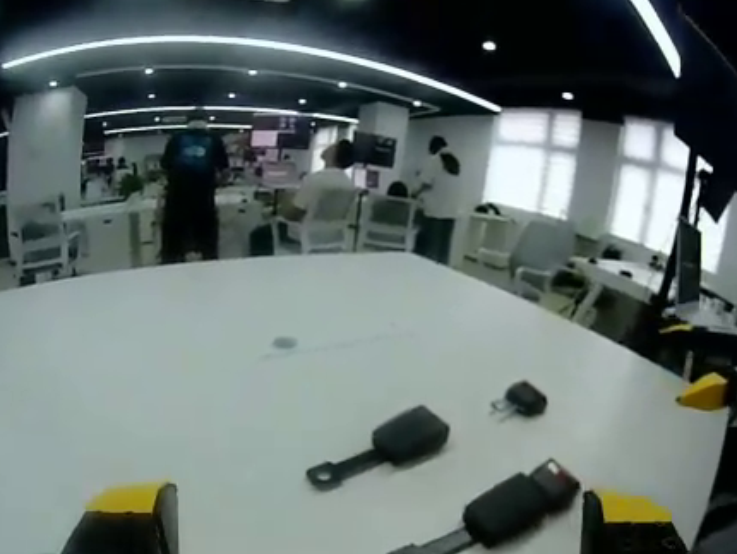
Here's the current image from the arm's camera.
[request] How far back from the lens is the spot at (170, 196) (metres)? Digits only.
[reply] 2.528
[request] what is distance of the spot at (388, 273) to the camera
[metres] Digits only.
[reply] 1.057
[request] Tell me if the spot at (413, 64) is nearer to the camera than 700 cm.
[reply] yes
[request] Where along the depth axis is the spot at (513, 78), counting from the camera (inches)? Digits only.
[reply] 152.4
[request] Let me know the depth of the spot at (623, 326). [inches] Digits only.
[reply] 83.2
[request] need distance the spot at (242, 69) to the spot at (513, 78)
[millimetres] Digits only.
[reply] 3575
